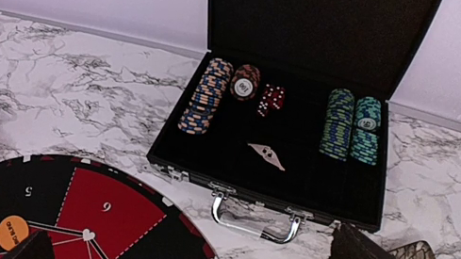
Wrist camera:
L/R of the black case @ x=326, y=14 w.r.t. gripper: right
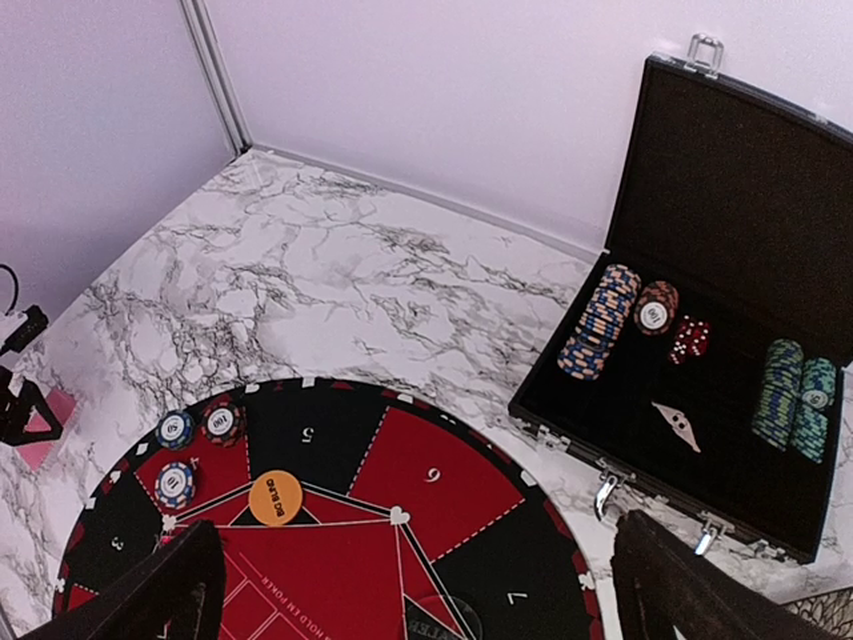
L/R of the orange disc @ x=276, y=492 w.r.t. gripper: left
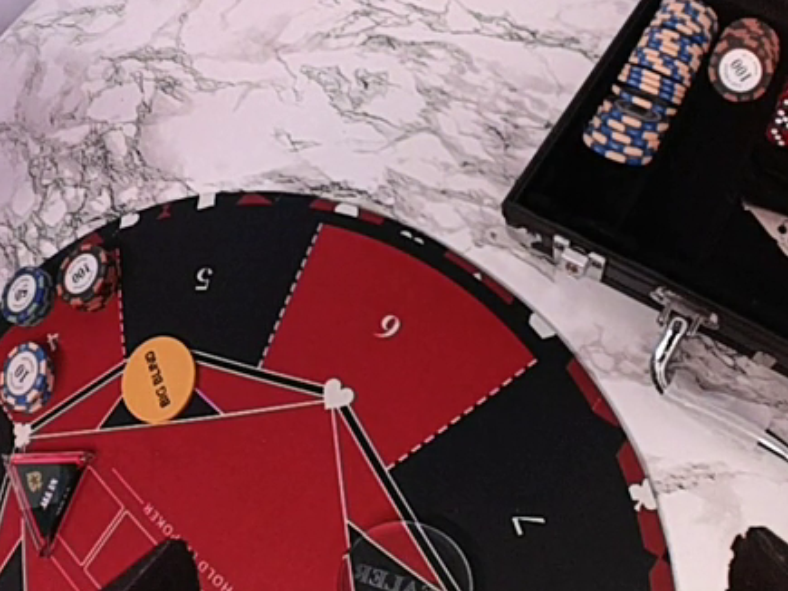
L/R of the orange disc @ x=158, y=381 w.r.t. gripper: left
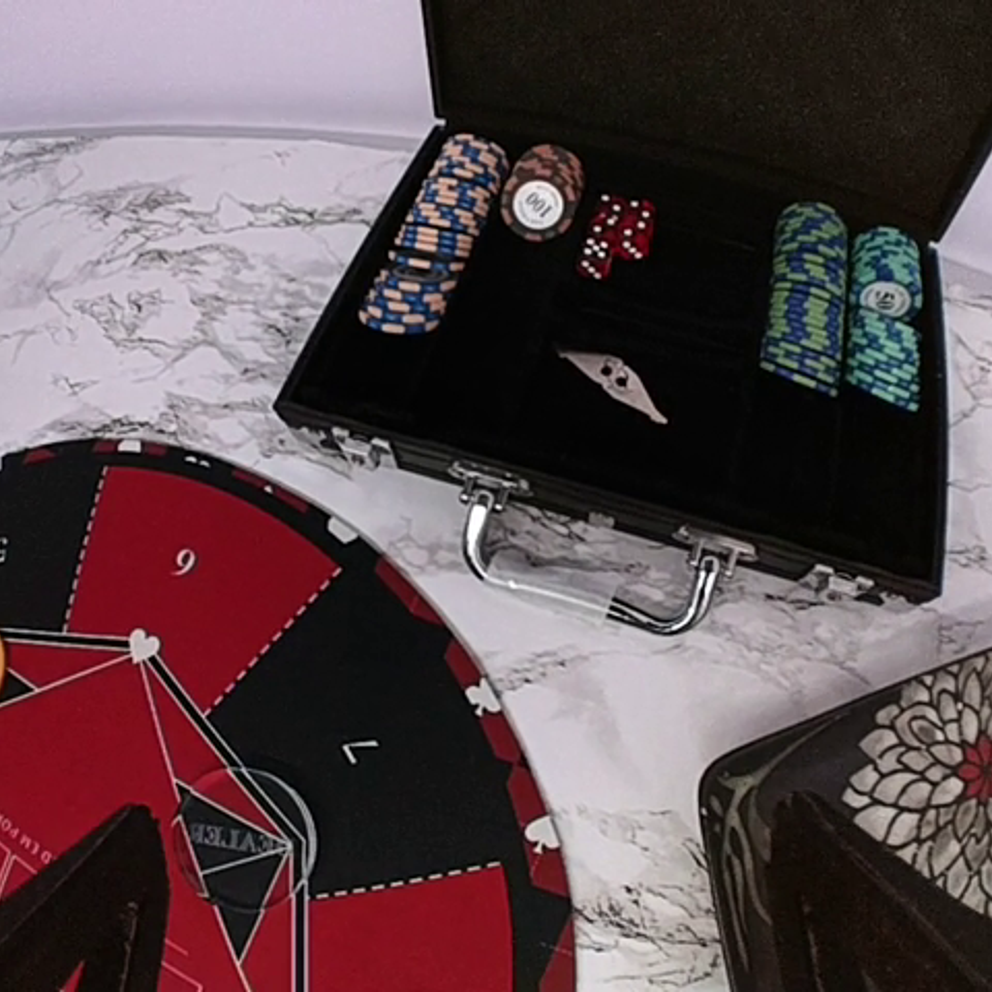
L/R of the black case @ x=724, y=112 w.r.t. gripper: right
